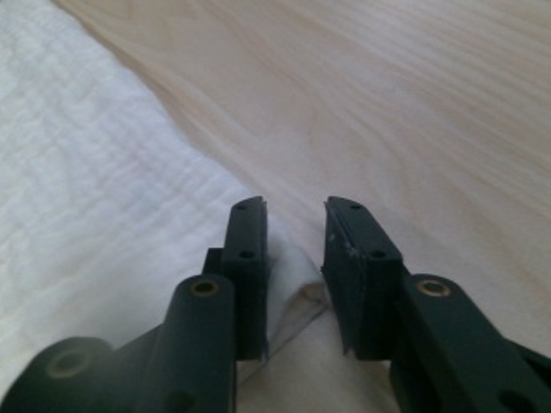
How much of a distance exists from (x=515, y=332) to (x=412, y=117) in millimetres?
74

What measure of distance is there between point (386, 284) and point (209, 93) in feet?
0.373

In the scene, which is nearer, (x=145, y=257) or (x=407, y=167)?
(x=145, y=257)

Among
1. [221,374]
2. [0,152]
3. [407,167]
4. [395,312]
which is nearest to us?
[221,374]

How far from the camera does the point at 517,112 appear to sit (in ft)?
0.420

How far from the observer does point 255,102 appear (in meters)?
0.148

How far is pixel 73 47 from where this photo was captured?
177mm

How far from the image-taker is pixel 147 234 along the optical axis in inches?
4.15

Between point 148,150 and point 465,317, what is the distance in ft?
0.346

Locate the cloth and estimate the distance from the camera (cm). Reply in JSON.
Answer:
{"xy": [28, 198], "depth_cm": 12.5}

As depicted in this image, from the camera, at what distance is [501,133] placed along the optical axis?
125mm

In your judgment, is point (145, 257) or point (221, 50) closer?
point (145, 257)

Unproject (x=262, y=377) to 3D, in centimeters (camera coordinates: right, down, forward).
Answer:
(-0.3, 4.6, 9.9)

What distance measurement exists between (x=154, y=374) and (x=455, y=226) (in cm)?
9.5

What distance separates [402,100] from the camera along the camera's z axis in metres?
0.138

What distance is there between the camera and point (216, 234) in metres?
0.101

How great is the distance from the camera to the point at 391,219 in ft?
0.380

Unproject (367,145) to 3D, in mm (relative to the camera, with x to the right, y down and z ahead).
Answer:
(32, -21, 130)
